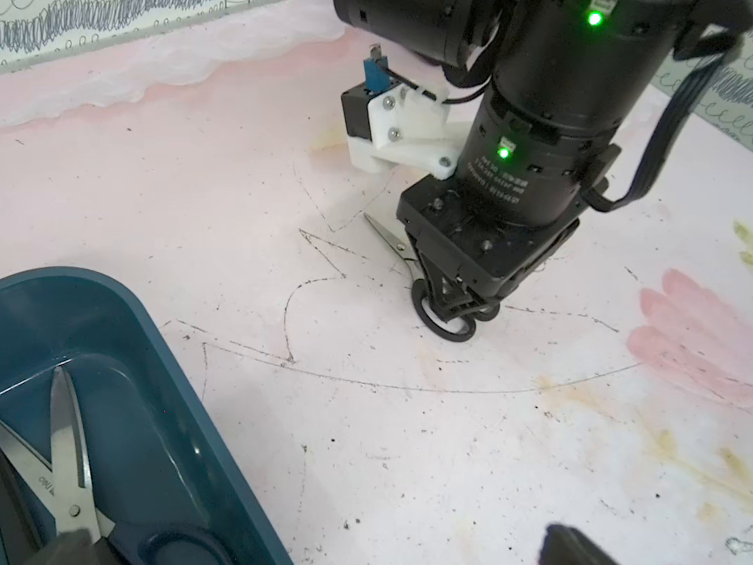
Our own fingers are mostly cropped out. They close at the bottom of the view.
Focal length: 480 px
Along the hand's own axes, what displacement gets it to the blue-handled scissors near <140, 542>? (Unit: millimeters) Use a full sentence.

You'd move 83 mm to the left, 111 mm down and 86 mm forward.

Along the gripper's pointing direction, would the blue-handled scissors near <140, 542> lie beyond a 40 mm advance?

yes

